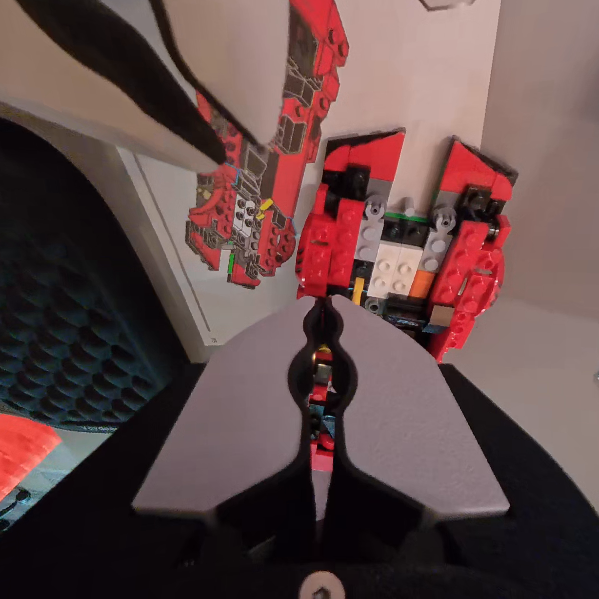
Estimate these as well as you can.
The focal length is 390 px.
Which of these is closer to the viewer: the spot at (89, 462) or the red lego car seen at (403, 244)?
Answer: the spot at (89, 462)
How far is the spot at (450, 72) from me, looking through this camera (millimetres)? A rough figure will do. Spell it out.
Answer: one hundred nineteen millimetres
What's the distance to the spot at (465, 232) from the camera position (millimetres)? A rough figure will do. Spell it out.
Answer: one hundred twenty-seven millimetres
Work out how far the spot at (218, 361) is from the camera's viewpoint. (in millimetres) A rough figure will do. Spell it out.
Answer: ninety-six millimetres
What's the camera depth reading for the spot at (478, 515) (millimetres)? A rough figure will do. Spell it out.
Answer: fifty-eight millimetres
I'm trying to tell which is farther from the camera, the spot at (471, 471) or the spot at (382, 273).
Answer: the spot at (382, 273)
